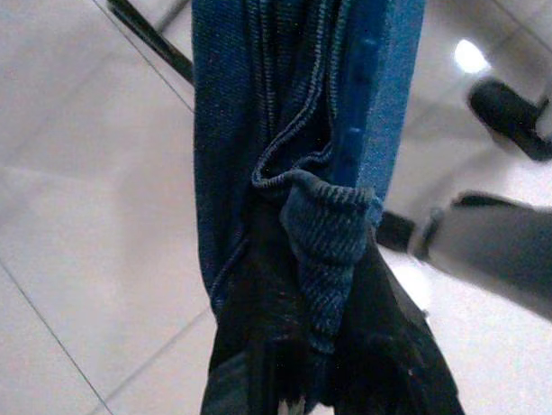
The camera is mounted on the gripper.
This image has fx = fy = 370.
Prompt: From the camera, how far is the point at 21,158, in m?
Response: Estimated at 0.876 meters.

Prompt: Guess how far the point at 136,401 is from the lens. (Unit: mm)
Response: That's 791 millimeters.

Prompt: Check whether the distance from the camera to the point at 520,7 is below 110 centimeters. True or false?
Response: True.

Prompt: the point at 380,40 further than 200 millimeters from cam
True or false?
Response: False.

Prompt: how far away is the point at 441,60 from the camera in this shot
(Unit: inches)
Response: I'd say 26.3 inches.

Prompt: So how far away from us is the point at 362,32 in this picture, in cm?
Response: It's about 7.0 centimeters away.

